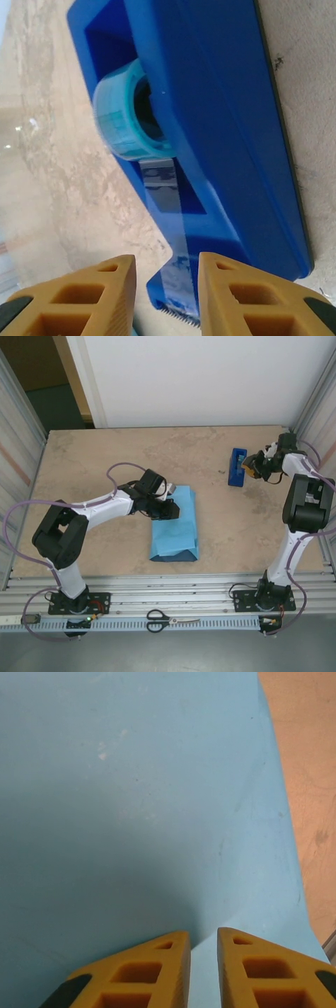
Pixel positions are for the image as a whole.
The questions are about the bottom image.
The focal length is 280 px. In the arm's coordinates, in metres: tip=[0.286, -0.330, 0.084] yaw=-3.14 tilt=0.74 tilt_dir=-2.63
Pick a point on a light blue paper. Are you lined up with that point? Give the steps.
Light blue paper: at (131, 800)
Going straight down, the gripper lands at: (200, 940)
Error right in the picture ≈ -0.026 m
Error up in the picture ≈ 0.047 m
Picture right, in the arm's axes = (cos(yaw), sin(yaw)) = (cos(-3.14), sin(-3.14)) = (-1.000, -0.002)
Picture up, in the arm's axes = (-sin(yaw), cos(yaw)) = (0.002, -1.000)
Move = error right × picture right + error up × picture up = -0.026 × (-1.000, -0.002) + 0.047 × (0.002, -1.000) = (0.026, -0.047) m
Goal = tip + move = (0.286, -0.330) + (0.026, -0.047) = (0.312, -0.377) m
Length of the move = √(0.026² + (-0.047)²) = 0.054 m
Lined up (within 0.02 m)? 0.054 ≥ 0.02, so no
